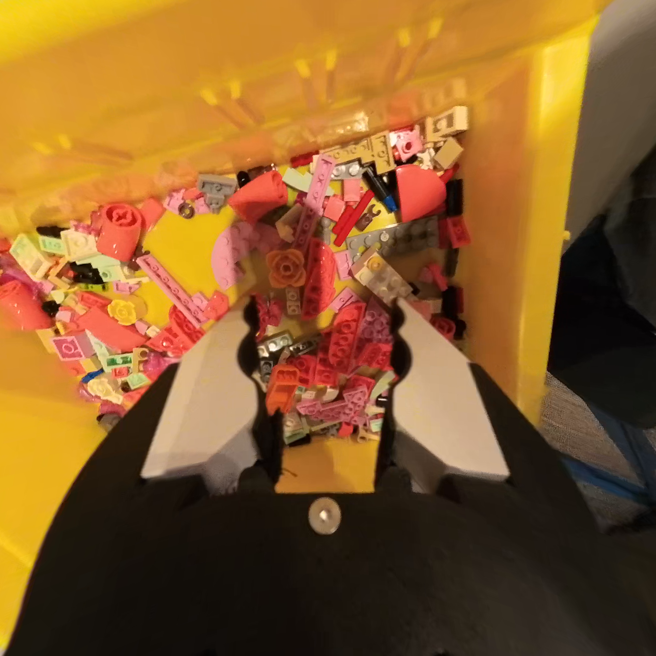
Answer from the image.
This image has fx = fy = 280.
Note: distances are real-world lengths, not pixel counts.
The spot at <484, 298> and the spot at <348, 70> are 11 centimeters apart.
The spot at <165, 370> and the spot at <75, 32> are 8 centimeters apart.
The spot at <563, 249> and the spot at <541, 76> are 10 centimeters apart.
The spot at <563, 249> appears at a camera distance of 15 centimeters.
Judging by eye, the spot at <484, 298> is 14 centimeters from the camera.
Of the two, the spot at <363, 354> and the spot at <348, 70>, the farther is the spot at <363, 354>.
The distance from the camera to the spot at <165, 370> is 9 centimeters.
